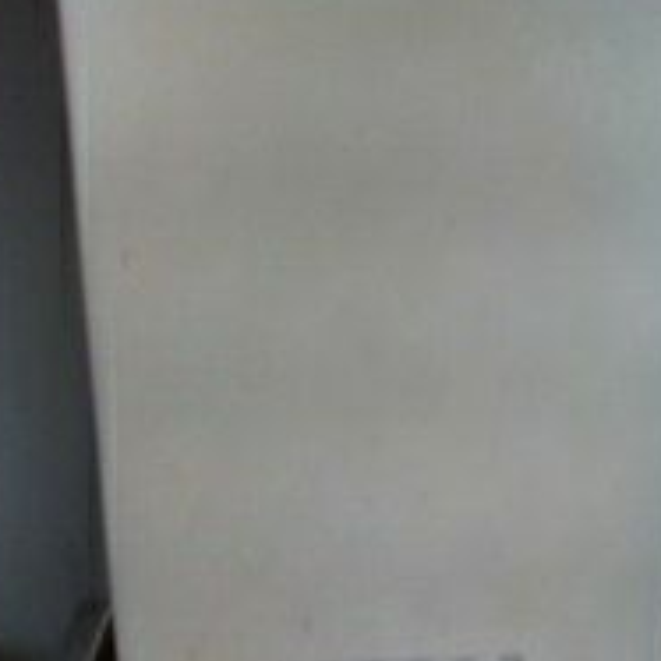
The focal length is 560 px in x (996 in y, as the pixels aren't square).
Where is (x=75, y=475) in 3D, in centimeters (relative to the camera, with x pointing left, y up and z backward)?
(10.6, -3.4, -23.8)

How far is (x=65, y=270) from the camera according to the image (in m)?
0.222

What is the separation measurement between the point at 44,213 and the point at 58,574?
0.089m

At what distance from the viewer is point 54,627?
0.250m

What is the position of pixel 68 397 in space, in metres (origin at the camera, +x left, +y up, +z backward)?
(0.106, -0.015, -0.232)

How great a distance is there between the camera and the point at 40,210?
0.714 feet

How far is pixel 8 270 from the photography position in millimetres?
221

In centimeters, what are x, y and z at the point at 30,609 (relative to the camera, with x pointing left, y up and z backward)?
(13.1, -6.9, -24.8)

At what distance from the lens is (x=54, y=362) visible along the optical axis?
9.00 inches

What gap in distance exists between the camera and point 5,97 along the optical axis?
0.688 feet

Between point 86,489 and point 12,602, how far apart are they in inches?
1.82

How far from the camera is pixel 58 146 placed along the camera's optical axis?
0.702 ft

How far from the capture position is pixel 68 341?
228 mm

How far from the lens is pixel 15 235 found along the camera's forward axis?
219mm

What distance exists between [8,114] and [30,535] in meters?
0.099
